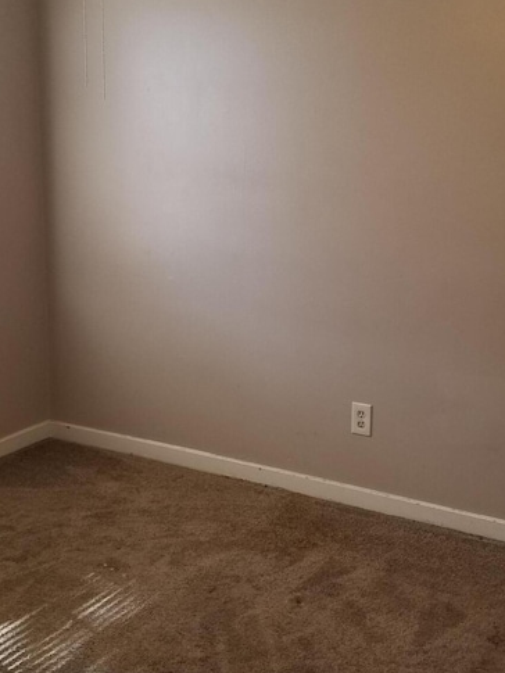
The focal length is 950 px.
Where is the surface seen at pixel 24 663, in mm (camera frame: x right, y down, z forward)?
(-614, 880, 2582)

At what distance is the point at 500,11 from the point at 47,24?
1937mm

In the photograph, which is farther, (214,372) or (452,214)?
(214,372)

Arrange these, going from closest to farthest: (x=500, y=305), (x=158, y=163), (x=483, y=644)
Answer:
(x=483, y=644)
(x=500, y=305)
(x=158, y=163)

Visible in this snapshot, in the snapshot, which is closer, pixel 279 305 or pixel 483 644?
pixel 483 644

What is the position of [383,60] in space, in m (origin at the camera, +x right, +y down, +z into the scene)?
(0.45, -0.95, 3.24)

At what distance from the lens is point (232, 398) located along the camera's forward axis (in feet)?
12.6

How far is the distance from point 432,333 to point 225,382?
92cm

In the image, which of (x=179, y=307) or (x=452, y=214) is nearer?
(x=452, y=214)

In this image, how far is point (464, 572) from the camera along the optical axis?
308 cm

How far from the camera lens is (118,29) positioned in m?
3.80

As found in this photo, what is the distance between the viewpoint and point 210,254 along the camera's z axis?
376 cm

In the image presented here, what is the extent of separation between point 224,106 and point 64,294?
3.84ft

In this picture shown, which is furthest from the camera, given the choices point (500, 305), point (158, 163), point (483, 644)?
point (158, 163)

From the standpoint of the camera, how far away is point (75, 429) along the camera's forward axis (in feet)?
14.0

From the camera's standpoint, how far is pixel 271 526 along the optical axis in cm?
341

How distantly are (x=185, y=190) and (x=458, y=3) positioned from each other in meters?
1.28

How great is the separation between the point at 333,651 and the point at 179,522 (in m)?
0.96

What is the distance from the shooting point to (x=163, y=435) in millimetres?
4041

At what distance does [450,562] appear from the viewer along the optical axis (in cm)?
315

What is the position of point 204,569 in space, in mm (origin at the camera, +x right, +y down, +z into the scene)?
(-155, 756, 3098)

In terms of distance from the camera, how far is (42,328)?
4256 mm

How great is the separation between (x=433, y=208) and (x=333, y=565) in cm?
125
